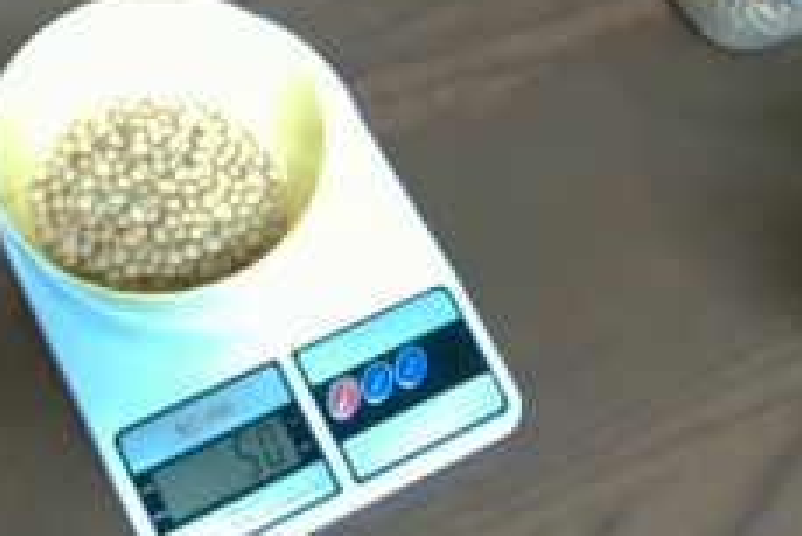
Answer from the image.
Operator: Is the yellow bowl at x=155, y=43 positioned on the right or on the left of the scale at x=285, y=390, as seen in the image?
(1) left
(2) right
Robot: 1
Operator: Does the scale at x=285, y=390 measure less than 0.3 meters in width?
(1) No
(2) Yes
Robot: 2
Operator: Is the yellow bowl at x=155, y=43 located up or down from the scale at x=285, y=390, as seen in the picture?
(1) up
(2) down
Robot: 1
